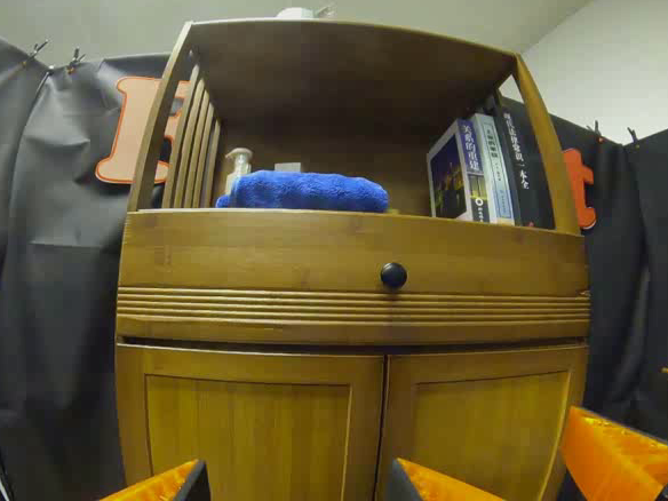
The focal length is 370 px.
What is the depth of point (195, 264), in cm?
33.4
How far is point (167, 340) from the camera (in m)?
0.331
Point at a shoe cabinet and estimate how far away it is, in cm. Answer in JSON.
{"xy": [354, 318], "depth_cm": 33.3}
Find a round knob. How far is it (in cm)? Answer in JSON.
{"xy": [394, 275], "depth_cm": 32.7}
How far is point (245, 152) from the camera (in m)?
0.596
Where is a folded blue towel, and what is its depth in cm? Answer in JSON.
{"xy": [307, 190], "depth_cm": 37.6}
